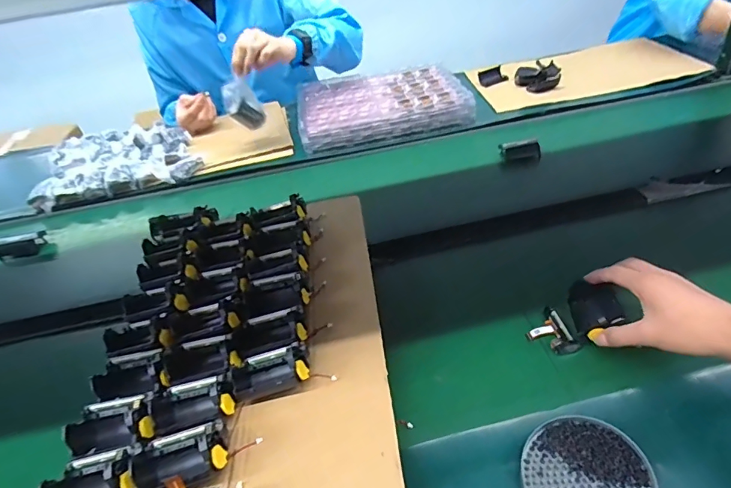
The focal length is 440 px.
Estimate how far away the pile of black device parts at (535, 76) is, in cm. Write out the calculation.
Edges: (514, 76), (560, 76)
Actual size: about 11.7 cm
Size in the image = 560 - 514 = 46 px
Distance from the camera = focal length * actual size / size in the image = 440 * 11.7 / 46 = 111.9 cm
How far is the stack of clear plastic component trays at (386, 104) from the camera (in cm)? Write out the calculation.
Edges: (297, 121), (471, 91)
Actual size: about 42.2 cm
Size in the image = sqrt((471 - 297)^2 + (121 - 91)^2) = 177 px
Distance from the camera = focal length * actual size / size in the image = 440 * 42.2 / 177 = 104.9 cm
